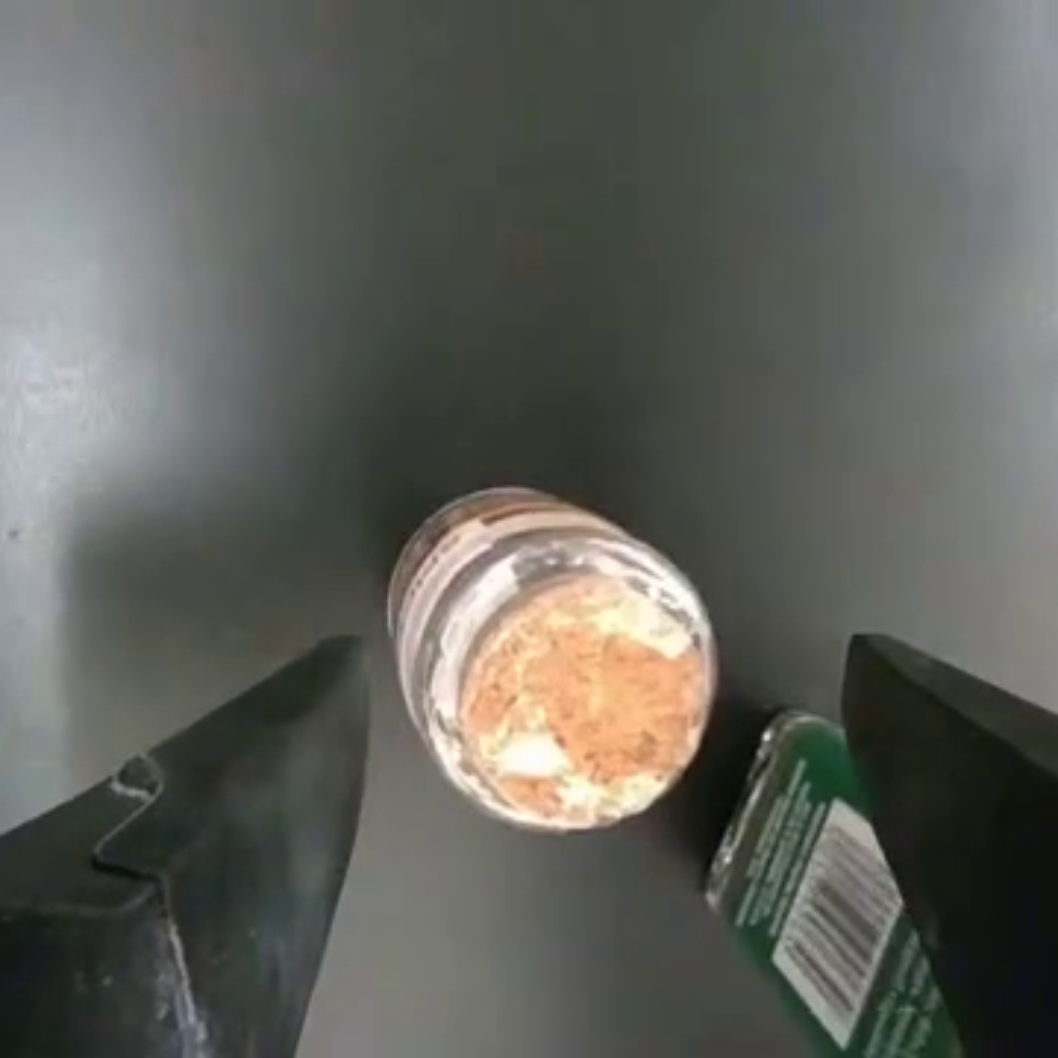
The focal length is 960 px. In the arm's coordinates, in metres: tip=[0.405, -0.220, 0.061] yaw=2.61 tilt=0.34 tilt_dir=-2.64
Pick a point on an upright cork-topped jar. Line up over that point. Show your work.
Upright cork-topped jar: at (551, 659)
Where the gripper would land: (609, 671)
Gap right in the image ≈ -0.007 m
Gap up in the image ≈ 0.002 m
Image right, in the arm's axes = (cos(yaw), sin(yaw)) = (cos(2.61), sin(2.61)) = (-0.862, 0.507)
Image up, in the arm's axes = (-sin(yaw), cos(yaw)) = (-0.507, -0.862)
Move = gap right · image right + gap up · image up = -0.007 · (-0.862, 0.507) + 0.002 · (-0.507, -0.862) = (0.005, -0.005) m
Target = tip + move = (0.405, -0.220) + (0.005, -0.005) = (0.410, -0.225) m
Length of the move = √(0.005² + (-0.005)²) = 0.007 m
Lined up to begin with (within 0.02 m)? 0.007 < 0.02, so yes
